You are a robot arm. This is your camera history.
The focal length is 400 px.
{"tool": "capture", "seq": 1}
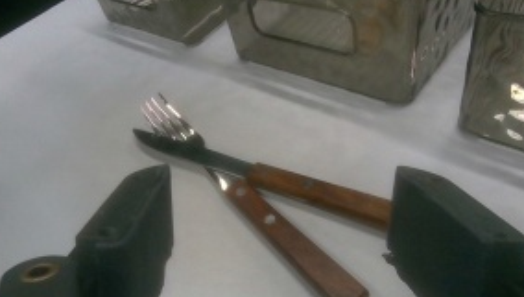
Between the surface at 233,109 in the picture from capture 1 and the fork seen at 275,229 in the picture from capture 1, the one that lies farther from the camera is the surface at 233,109 in the picture from capture 1.
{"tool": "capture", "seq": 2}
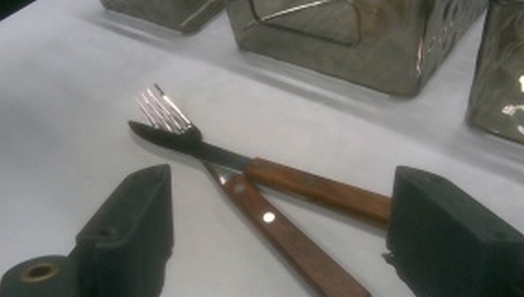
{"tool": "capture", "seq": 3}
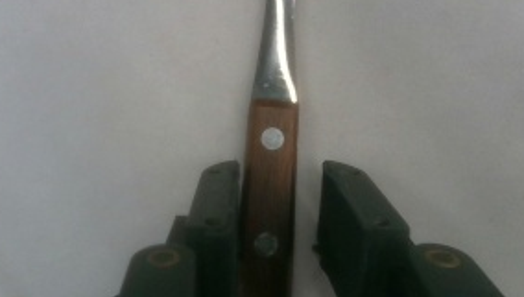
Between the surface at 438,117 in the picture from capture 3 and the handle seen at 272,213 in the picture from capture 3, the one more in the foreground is the handle seen at 272,213 in the picture from capture 3.
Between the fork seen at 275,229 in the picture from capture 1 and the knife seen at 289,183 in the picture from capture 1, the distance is 30 mm.
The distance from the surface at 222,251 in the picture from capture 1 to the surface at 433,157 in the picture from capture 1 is 128 mm.
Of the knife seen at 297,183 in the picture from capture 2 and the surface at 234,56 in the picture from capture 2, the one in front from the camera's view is the knife seen at 297,183 in the picture from capture 2.
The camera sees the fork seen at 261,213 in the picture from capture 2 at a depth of 204 mm.
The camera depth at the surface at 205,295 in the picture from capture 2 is 190 mm.
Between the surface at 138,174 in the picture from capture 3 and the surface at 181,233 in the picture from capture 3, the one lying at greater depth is the surface at 138,174 in the picture from capture 3.
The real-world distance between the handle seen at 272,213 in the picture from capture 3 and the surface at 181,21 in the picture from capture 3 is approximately 66 mm.
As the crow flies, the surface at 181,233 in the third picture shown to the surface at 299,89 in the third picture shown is 58 mm.
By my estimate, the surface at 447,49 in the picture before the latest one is 260 mm from the camera.
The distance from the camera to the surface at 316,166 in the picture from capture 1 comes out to 241 mm.
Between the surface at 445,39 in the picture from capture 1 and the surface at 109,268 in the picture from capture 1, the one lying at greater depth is the surface at 445,39 in the picture from capture 1.
